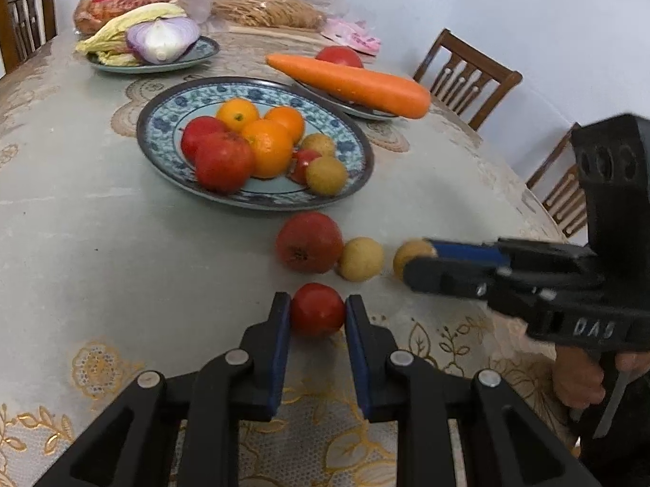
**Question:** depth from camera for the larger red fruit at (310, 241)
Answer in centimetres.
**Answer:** 13.2 cm

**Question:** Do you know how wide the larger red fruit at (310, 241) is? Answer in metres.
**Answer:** 0.033 m

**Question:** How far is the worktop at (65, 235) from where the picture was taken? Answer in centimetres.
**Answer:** 11.3 cm

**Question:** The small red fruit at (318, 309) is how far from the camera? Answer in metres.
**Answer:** 0.112 m

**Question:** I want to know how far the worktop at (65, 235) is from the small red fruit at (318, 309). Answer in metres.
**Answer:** 0.137 m

